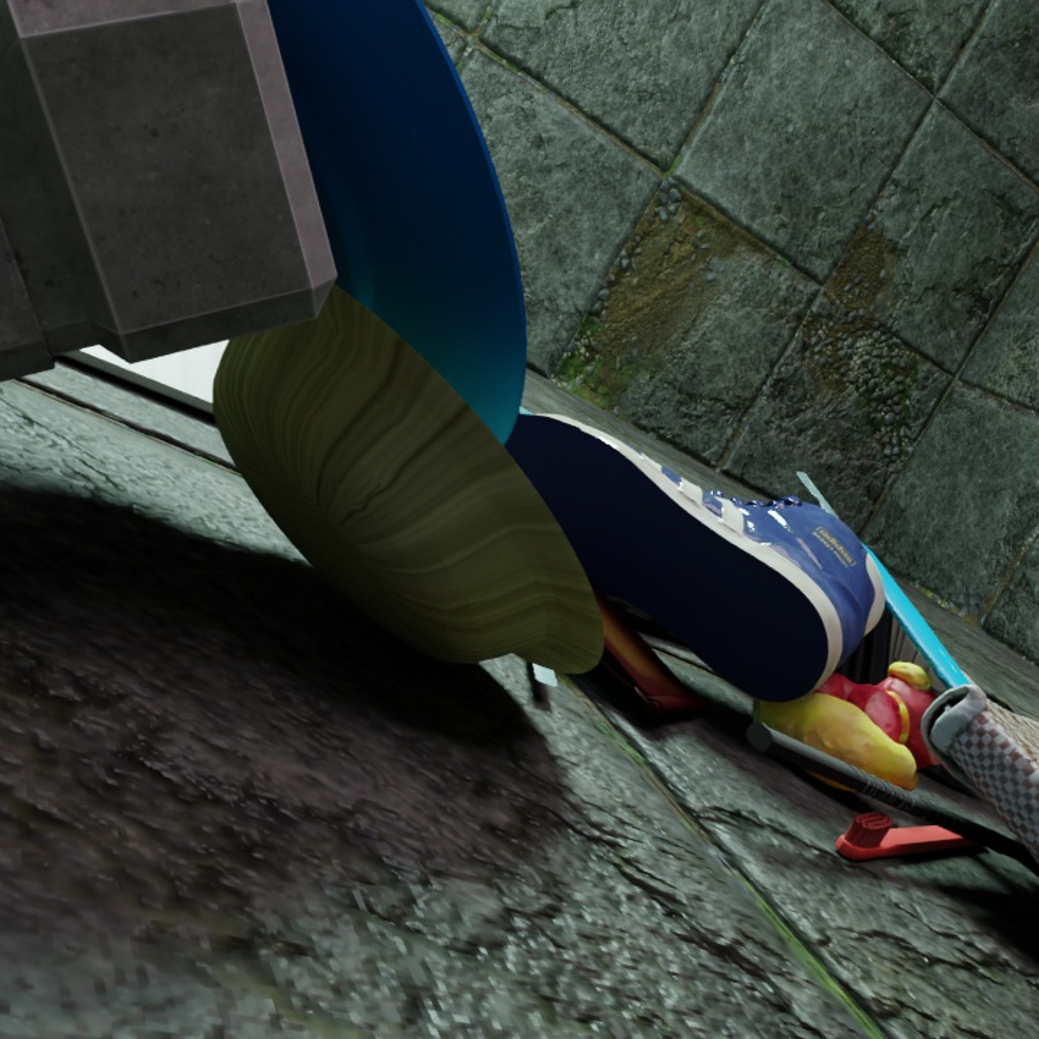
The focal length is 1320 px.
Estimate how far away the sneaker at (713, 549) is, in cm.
70.1
